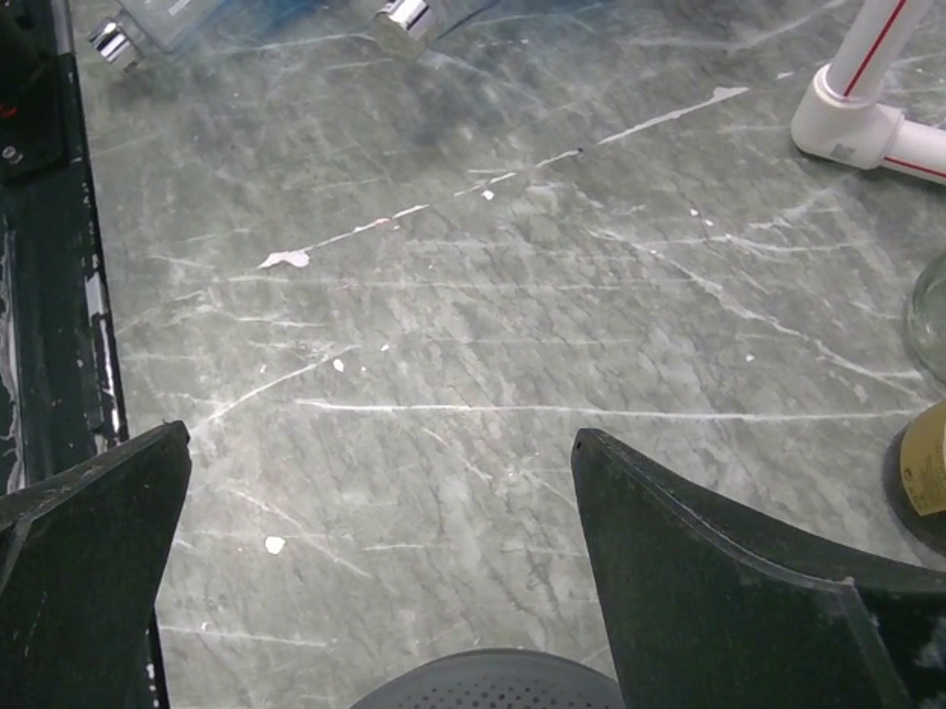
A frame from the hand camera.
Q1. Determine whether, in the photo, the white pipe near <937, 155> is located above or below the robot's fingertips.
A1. above

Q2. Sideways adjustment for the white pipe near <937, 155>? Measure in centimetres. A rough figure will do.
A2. right 29

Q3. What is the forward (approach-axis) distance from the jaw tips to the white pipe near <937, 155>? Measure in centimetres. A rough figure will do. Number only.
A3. 23

